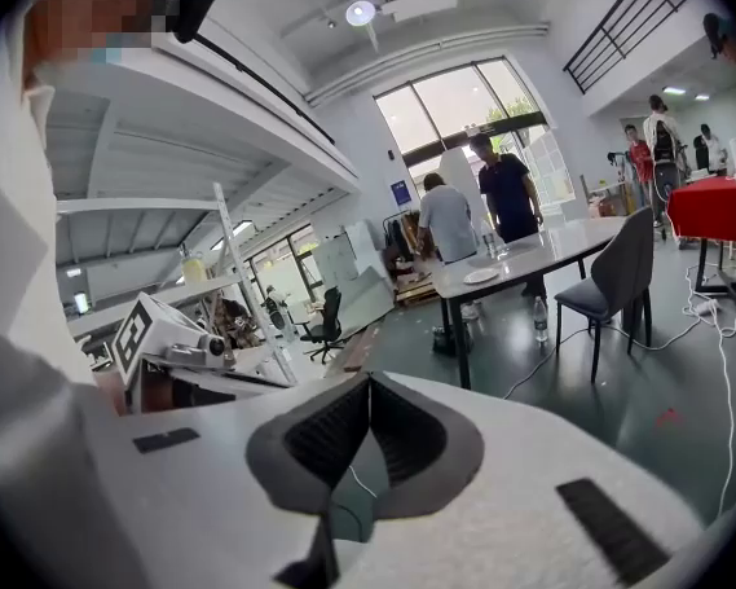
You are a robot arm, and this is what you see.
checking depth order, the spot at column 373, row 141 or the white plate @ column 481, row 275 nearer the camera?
white plate @ column 481, row 275
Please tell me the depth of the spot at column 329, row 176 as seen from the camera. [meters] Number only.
2.62
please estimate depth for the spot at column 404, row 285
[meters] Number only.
3.56
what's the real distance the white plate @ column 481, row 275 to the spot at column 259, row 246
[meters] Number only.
5.44
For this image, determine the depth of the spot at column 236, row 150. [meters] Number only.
1.57
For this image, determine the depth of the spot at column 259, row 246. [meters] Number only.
4.80
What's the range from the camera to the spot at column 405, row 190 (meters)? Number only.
3.49
